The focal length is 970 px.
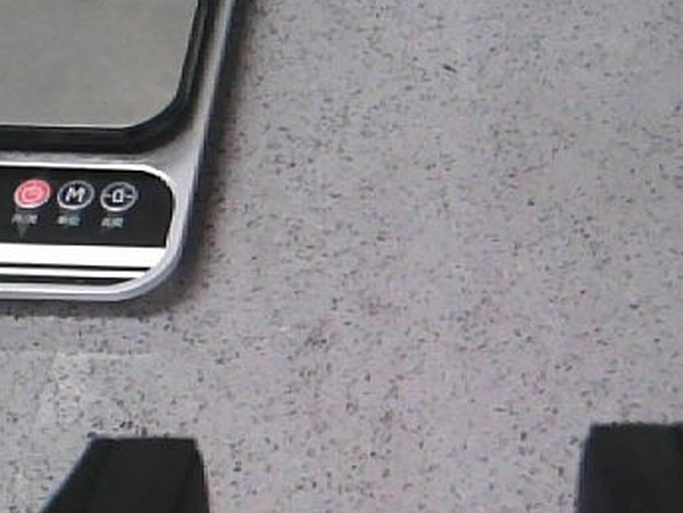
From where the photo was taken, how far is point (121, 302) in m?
0.332

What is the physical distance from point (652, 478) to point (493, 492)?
0.195 meters

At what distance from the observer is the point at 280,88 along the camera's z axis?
1.269ft

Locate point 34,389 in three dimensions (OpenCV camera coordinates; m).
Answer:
(-0.097, 0.042, 0.315)

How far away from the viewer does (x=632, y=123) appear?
368 millimetres

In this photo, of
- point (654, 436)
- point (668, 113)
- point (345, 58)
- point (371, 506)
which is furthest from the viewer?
point (345, 58)

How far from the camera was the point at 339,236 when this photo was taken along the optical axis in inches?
13.51

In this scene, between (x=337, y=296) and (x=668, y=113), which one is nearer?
(x=337, y=296)

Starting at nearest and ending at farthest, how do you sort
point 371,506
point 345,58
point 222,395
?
1. point 371,506
2. point 222,395
3. point 345,58

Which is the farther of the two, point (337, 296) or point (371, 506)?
point (337, 296)

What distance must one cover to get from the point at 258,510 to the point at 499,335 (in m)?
0.095

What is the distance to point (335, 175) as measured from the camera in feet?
1.181

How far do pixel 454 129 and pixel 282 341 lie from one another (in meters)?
0.111

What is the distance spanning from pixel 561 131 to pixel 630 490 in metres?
0.285

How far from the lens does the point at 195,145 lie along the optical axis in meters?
0.343

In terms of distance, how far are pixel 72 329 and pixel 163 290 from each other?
0.105ft

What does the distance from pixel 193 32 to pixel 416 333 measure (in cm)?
13.7

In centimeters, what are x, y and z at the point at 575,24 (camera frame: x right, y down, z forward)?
(9.7, -9.6, 40.2)

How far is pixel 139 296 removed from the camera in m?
0.333

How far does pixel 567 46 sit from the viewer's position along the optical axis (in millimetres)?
394

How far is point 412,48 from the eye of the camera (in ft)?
1.305

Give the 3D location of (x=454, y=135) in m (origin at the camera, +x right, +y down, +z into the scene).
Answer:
(0.043, -0.046, 0.369)

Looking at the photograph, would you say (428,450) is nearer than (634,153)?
Yes
